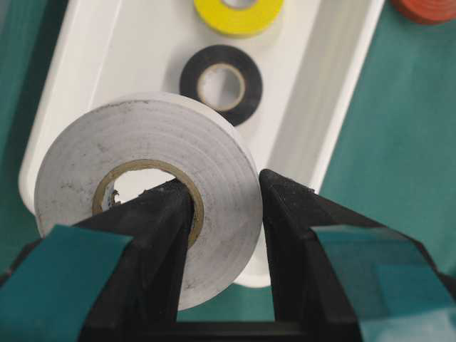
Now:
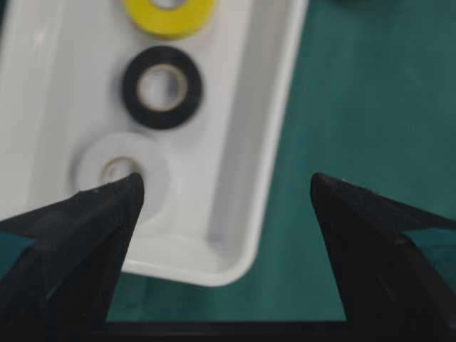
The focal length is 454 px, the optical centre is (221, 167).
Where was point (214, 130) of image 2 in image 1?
[265, 133]
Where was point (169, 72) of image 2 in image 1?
[229, 72]
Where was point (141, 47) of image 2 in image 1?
[204, 43]
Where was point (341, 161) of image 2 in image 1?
[383, 179]
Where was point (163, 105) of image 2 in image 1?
[219, 105]
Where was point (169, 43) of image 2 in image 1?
[232, 42]
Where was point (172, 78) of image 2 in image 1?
[232, 78]
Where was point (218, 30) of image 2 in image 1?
[281, 34]
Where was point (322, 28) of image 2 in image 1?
[385, 46]
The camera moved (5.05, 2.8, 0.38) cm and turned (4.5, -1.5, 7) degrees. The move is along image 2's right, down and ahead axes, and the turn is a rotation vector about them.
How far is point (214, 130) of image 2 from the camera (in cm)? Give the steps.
Match in image 1: (265, 133)
Lens distortion: small
Without the rotation = (265, 133) rotated by (-4.5, 1.5, -7) degrees = (275, 163)
Shift in x = 275 − 214 = 61 px
Pixels from centre = 275 − 221 = 54 px
Depth = (focal length × move right − pixels from centre × move ahead) / shift = (454 × 5.05 − 54 × 0.38) / 61 = (2292.7 − 20.52) / 61 = 2272.18 / 61 = 37.2 cm
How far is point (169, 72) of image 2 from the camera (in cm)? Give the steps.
Match in image 1: (229, 72)
Lens distortion: small
Without the rotation = (229, 72) rotated by (-4.5, 1.5, -7) degrees = (231, 108)
Shift in x = 231 − 169 = 62 px
Pixels from centre = 231 − 221 = 10 px
Depth = (focal length × move right − pixels from centre × move ahead) / shift = (454 × 5.05 − 10 × 0.38) / 62 = (2292.7 − 3.8) / 62 = 2288.9 / 62 = 36.9 cm
